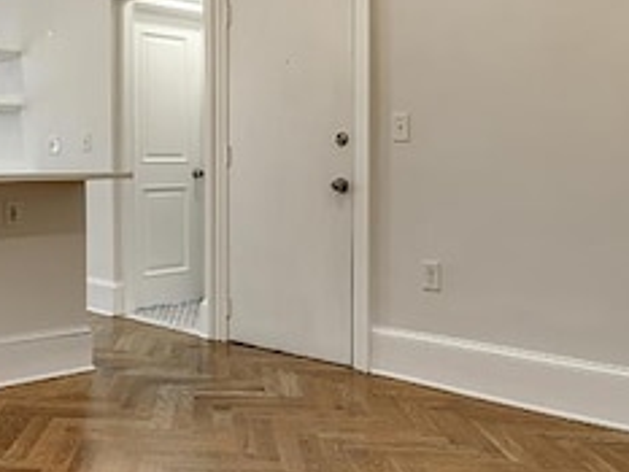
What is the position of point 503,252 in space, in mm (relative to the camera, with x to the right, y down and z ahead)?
(743, 51, 3535)

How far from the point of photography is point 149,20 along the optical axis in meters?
5.11

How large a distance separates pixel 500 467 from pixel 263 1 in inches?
98.7

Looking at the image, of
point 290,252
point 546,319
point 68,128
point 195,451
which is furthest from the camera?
point 68,128

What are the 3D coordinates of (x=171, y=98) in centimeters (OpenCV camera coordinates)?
(-96, -92, 532)

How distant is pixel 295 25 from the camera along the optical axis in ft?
13.3

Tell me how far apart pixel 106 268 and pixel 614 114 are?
3.21 metres

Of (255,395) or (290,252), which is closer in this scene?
(255,395)

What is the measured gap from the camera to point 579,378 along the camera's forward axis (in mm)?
3385

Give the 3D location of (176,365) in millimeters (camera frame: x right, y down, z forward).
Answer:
(-680, 619, 3972)

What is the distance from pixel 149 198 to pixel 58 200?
1.56 meters

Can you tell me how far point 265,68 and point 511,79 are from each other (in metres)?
1.31

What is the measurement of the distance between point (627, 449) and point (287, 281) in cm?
174

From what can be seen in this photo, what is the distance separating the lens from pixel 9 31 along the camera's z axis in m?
5.63

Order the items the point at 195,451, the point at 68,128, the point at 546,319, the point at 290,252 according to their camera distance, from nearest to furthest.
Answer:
the point at 195,451, the point at 546,319, the point at 290,252, the point at 68,128

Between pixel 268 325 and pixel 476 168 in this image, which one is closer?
pixel 476 168

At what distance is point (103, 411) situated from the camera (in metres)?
3.21

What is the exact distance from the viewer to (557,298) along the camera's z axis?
135 inches

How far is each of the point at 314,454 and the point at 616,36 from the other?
1878 mm

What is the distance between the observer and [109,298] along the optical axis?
17.0ft

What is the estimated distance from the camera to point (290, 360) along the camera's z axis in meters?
4.16

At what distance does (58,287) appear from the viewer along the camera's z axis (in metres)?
3.74

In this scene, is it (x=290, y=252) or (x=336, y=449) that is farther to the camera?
(x=290, y=252)
